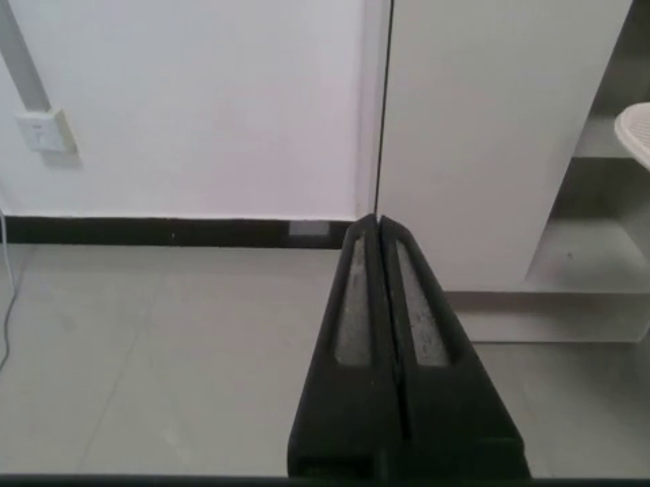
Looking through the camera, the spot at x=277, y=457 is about 59 centimetres away.
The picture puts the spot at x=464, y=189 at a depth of 54 centimetres.
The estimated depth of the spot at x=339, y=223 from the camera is 86 centimetres.
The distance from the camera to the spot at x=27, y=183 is 83 centimetres.
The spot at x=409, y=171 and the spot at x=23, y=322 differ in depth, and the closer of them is the spot at x=409, y=171.
